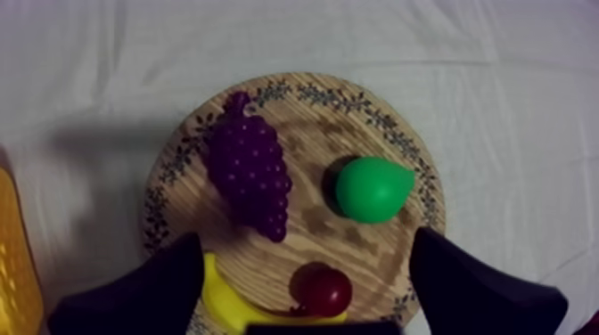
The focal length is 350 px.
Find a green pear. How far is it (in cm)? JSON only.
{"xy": [373, 188], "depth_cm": 30.9}
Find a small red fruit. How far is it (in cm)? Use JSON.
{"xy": [324, 290], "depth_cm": 30.5}
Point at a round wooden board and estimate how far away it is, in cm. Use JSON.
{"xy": [312, 99], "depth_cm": 35.2}
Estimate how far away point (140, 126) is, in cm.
31.8
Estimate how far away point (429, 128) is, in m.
0.396
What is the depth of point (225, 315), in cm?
28.8
